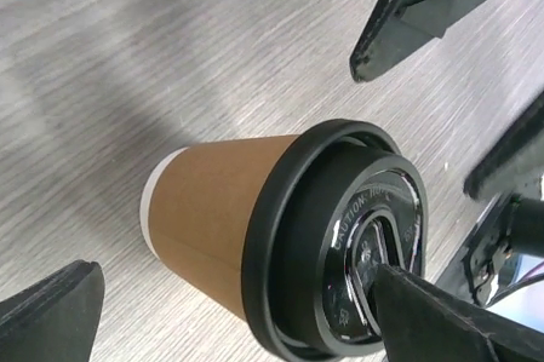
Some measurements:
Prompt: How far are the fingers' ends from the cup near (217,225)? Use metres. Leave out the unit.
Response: 0.017

